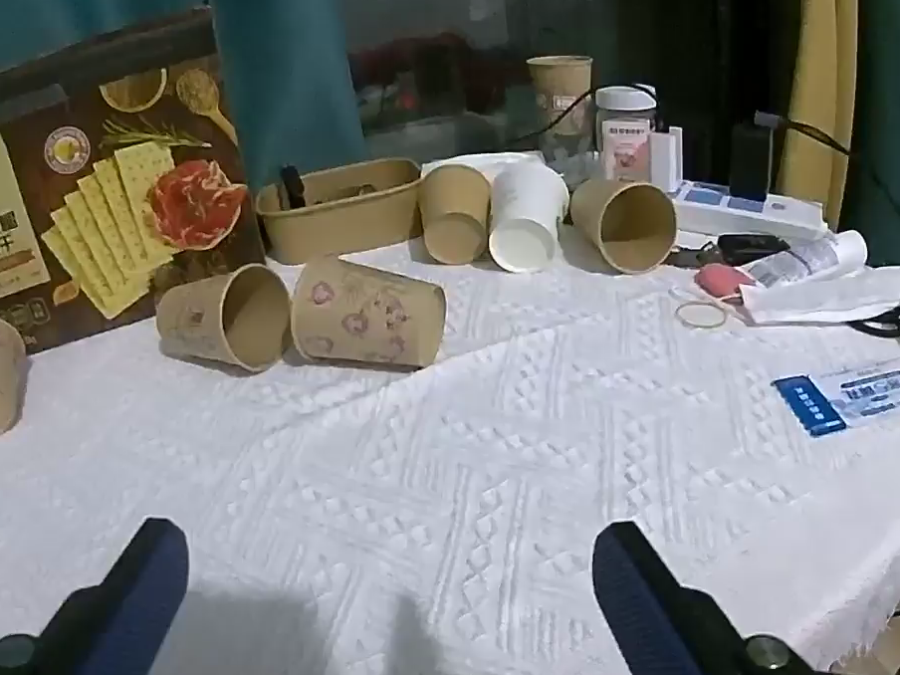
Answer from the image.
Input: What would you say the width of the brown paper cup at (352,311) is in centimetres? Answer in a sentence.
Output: Width-wise, the brown paper cup at (352,311) comes in at 5.9 cm.
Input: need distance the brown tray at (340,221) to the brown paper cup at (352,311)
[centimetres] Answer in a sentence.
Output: The segment joining the brown tray at (340,221) and the brown paper cup at (352,311) has a length of 21.1 cm.
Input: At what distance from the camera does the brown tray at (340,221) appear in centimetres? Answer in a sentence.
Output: The brown tray at (340,221) has a depth from the camera of 56.2 cm.
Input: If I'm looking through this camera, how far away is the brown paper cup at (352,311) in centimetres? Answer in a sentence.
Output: Along the camera's viewing axis, the brown paper cup at (352,311) is 37.7 cm out.
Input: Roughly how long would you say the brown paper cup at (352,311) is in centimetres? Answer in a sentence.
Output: End to end, the brown paper cup at (352,311) spans about 9.6 cm.
